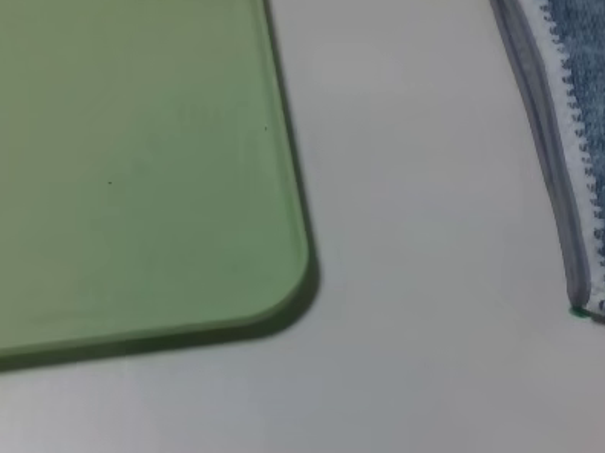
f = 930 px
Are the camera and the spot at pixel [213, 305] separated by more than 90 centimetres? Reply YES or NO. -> NO
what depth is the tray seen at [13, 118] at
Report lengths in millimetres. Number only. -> 446
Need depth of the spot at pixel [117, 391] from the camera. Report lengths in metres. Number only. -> 0.374
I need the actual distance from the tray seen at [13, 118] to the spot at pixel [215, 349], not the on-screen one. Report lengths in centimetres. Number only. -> 15.8
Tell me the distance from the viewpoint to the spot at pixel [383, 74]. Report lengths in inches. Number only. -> 18.5
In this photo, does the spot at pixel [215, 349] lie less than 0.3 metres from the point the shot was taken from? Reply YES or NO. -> NO
